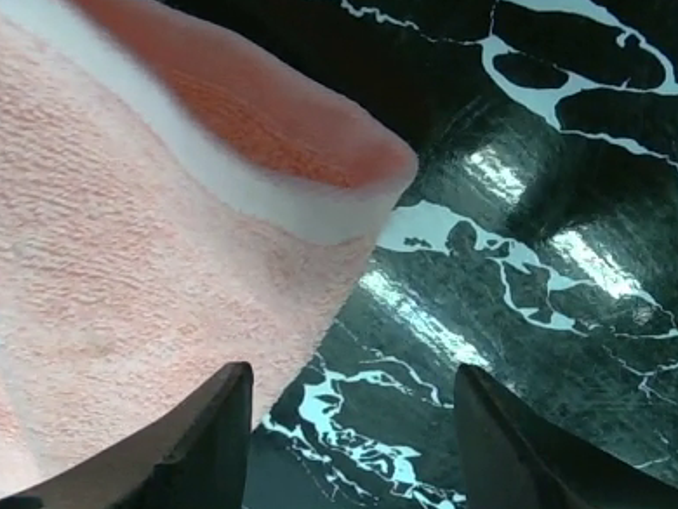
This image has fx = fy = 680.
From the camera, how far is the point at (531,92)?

Approx. 13.7 centimetres.

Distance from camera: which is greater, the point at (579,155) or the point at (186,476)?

The point at (579,155).

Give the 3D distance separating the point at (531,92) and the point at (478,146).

Approx. 1.6 centimetres.

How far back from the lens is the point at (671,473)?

Approx. 18.1 centimetres.

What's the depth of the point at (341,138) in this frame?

Approx. 14.9 centimetres.

